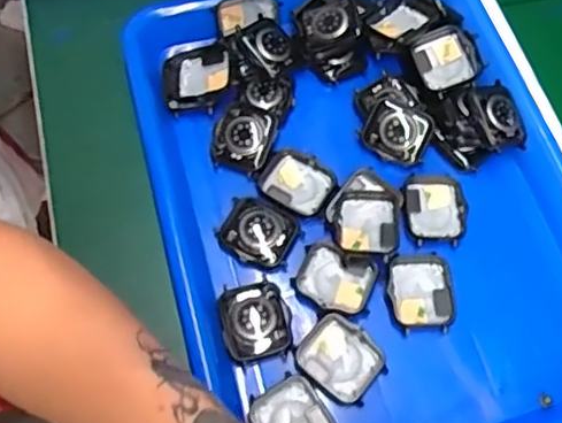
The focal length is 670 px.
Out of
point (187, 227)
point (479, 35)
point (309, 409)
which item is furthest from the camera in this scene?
point (479, 35)

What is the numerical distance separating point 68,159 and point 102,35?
10.5cm

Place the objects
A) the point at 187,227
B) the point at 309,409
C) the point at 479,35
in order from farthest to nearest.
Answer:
the point at 479,35
the point at 187,227
the point at 309,409

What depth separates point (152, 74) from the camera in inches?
17.56

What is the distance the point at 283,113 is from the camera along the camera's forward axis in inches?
17.19

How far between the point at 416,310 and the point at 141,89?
0.743 feet

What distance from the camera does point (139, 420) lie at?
291 millimetres

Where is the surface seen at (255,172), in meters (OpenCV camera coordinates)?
(-0.016, -0.024, 0.417)

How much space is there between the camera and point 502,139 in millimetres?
409

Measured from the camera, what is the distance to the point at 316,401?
36.8 centimetres

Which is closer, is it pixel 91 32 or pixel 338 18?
pixel 338 18

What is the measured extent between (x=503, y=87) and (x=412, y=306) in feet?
0.506

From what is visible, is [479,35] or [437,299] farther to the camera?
[479,35]

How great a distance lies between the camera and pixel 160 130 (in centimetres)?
44.0

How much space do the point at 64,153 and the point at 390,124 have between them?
0.846 ft

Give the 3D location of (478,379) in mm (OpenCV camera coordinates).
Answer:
(112, 95, 379)

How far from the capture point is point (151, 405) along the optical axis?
29.0 cm

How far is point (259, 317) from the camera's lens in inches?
14.83

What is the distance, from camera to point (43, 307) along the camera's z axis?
1.075ft

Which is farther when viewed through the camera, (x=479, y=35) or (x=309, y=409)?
(x=479, y=35)

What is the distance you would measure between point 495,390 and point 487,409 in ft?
0.039

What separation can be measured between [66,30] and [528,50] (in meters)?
0.766

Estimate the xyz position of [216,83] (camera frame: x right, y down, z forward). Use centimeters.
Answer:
(-4.1, -8.2, 42.7)
